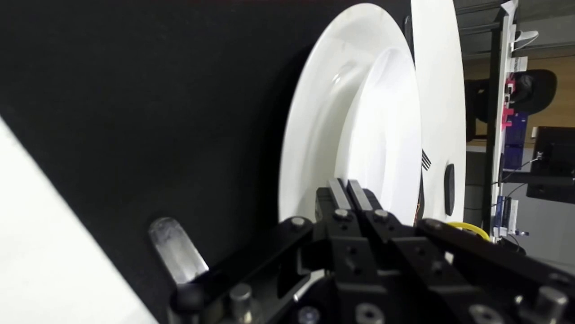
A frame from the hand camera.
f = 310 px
1. How much distance separates the camera from the spot at pixel (379, 47)?
0.237 m
2. How far apart are the spot at pixel (425, 134) and the spot at pixel (554, 278) in real space, point to point?
0.374 m
3. So how far away from us is the spot at pixel (532, 23) in this picture?
2.729 m
